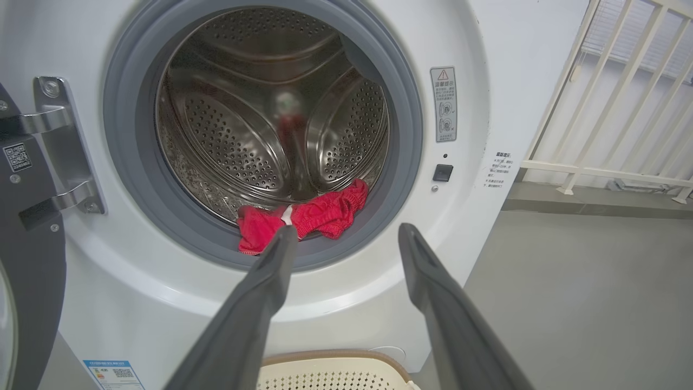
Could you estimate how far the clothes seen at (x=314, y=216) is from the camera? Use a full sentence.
The clothes seen at (x=314, y=216) lie at roughly 0.397 meters from the camera.
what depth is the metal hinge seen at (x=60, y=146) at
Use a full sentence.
By my estimate, the metal hinge seen at (x=60, y=146) is 0.231 meters from the camera.
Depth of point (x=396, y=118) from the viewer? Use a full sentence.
In camera coordinates, point (x=396, y=118) has a depth of 0.290 meters.
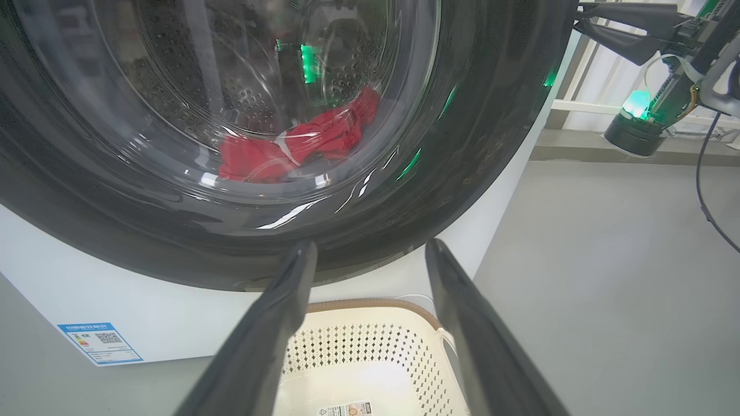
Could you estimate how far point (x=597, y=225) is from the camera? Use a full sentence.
Point (x=597, y=225) lies at roughly 0.887 meters from the camera.
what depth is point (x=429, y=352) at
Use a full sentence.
By my estimate, point (x=429, y=352) is 0.406 meters from the camera.
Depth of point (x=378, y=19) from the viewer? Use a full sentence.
In camera coordinates, point (x=378, y=19) has a depth of 0.252 meters.
